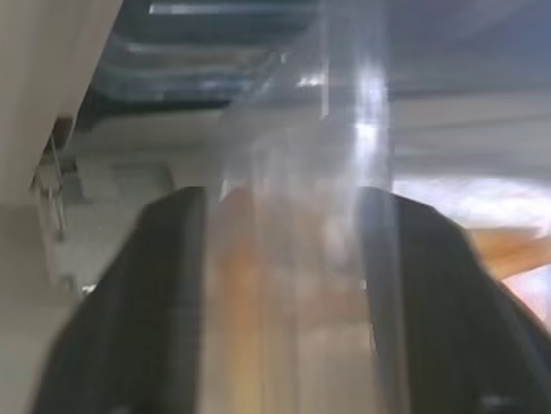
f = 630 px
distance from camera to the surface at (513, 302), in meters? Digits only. 0.075
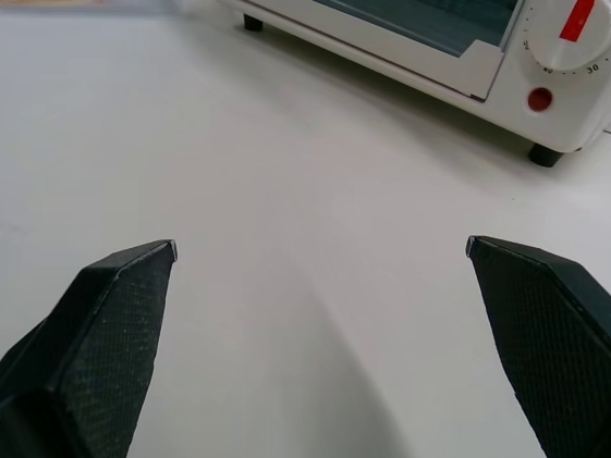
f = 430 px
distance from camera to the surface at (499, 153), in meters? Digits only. 0.277
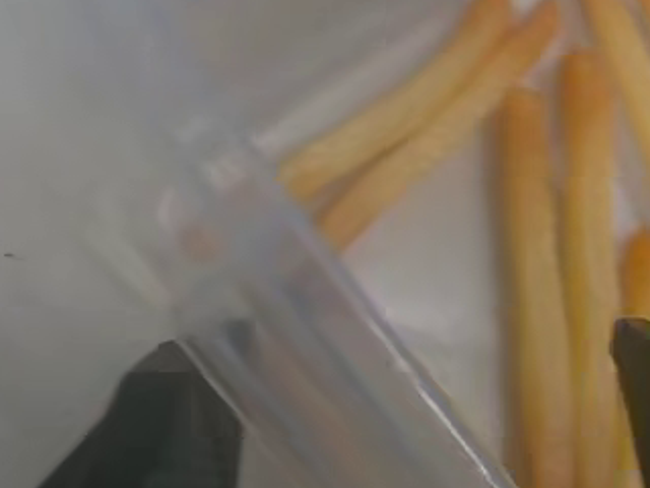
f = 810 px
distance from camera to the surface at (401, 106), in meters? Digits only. 0.152
